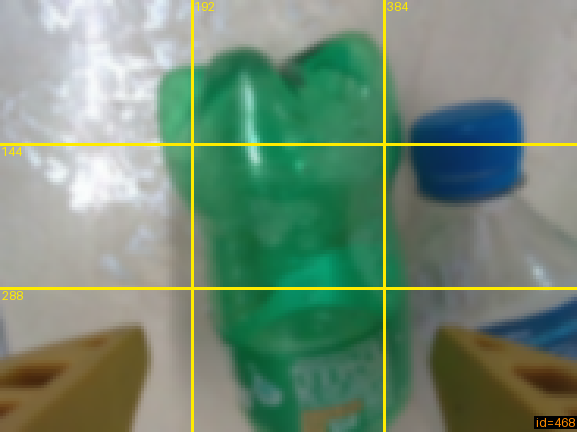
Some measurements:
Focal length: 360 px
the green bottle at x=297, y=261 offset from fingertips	2 millimeters right, 24 millimeters up, 2 millimeters forward
